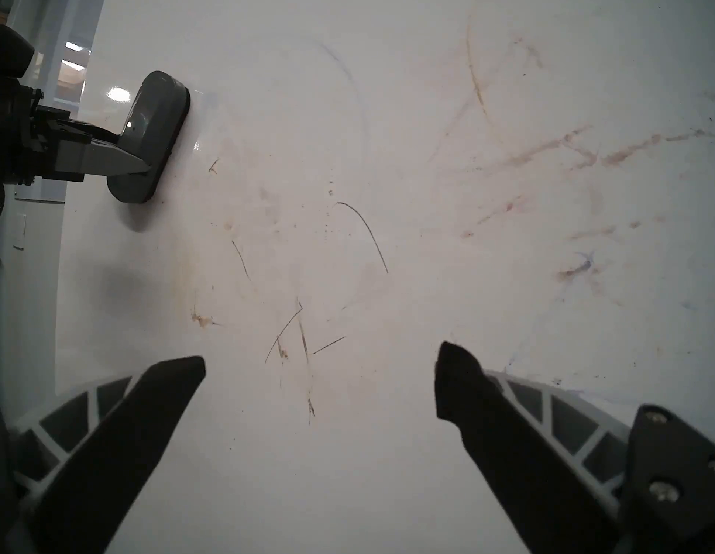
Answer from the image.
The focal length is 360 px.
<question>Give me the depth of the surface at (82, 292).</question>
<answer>37.1 cm</answer>
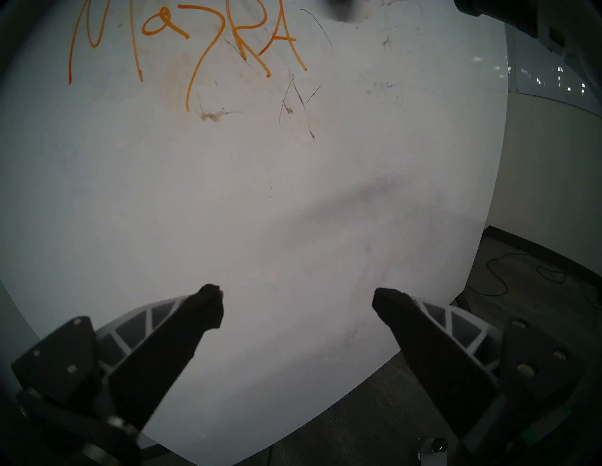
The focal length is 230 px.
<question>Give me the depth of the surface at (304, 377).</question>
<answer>48.5 cm</answer>
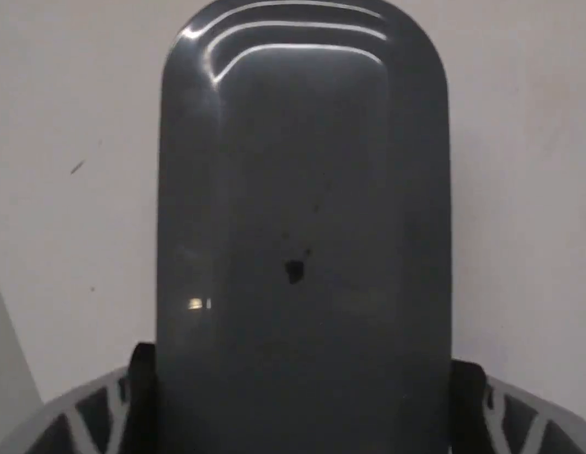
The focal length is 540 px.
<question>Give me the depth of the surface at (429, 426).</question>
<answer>11.2 cm</answer>
